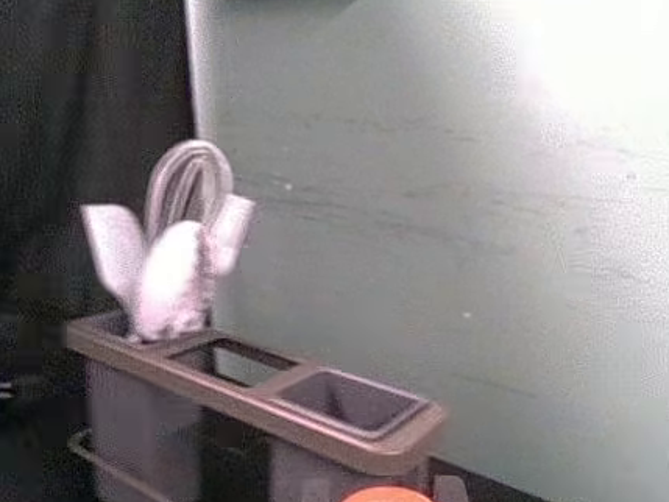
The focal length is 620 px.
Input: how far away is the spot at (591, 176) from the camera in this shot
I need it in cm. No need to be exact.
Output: 72 cm
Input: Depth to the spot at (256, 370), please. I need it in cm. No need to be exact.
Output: 109 cm
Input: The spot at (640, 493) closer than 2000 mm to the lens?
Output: yes
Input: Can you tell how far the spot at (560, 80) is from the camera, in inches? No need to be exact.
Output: 28 in
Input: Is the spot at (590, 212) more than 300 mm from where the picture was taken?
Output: yes
